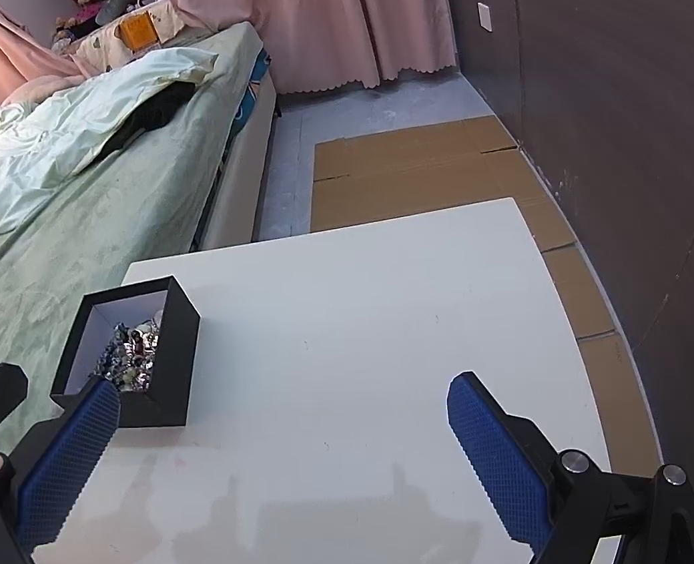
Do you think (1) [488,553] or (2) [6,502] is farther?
(1) [488,553]

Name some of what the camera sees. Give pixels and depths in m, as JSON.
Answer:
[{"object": "box", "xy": [160, 370], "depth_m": 0.283}]

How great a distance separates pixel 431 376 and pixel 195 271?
27.5 centimetres

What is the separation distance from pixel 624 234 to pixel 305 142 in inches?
45.73

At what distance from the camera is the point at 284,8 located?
1.345 meters

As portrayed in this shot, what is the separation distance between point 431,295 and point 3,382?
1.017ft

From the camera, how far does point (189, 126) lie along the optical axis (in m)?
0.756

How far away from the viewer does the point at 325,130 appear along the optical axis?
152.5cm

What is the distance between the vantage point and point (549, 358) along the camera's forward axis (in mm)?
280

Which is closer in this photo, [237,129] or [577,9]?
[577,9]

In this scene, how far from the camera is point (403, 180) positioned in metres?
1.217

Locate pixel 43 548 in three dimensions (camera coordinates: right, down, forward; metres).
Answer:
(-0.243, 0.237, 0.221)

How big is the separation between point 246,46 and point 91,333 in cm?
125.8

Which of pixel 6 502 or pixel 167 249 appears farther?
pixel 167 249

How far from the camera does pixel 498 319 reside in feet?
1.030

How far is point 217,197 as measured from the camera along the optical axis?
2.792ft

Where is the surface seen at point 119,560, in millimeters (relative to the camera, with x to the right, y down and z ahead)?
(-159, 215, 221)

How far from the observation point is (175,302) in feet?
1.081
